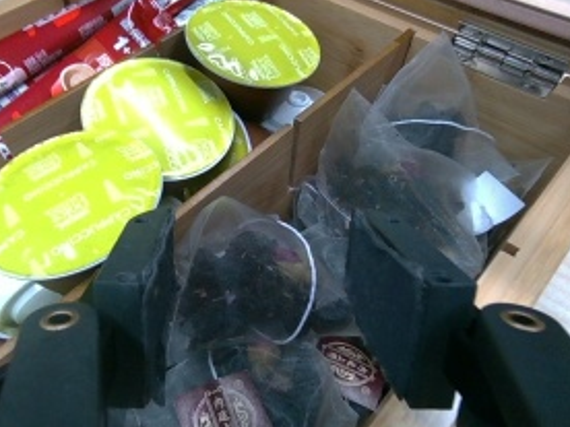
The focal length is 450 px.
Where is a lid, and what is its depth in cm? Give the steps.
Position in the image: (60, 199)
Edge pixels: (0, 266), (128, 138)
Apparent size = sqrt((128 - 0)**2 + (266 - 138)**2) = 181 px
Real size ~ 5.0 cm
Distance = focal length * real size / apparent size = 450 * 5.0 / 181 = 12.4 cm
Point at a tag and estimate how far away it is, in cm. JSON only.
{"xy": [224, 421], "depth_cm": 10.5}
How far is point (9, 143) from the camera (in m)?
0.150
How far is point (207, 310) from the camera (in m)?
0.126
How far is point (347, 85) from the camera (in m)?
0.154
